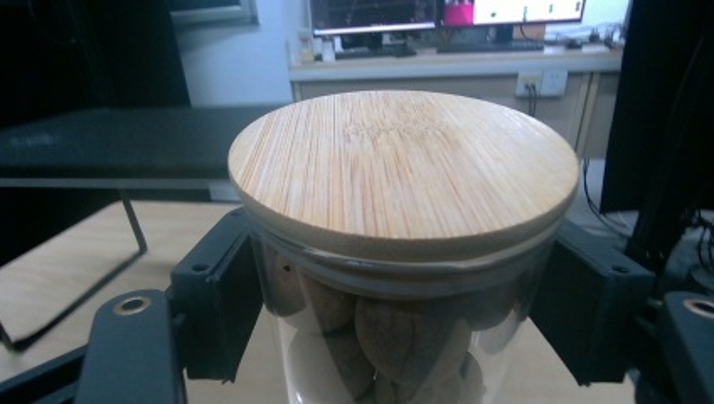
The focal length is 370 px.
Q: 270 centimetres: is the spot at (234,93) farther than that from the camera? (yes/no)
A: No
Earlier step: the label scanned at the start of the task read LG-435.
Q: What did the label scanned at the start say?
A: LG-435
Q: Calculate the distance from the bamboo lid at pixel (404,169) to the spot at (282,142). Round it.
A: 3 centimetres
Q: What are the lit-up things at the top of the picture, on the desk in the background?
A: They look like computer monitors.
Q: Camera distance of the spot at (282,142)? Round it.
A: 8 centimetres
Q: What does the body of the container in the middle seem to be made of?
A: It seems to be made of clear glass or a similar transparent material.
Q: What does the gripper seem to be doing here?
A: Gripping a lidded jar
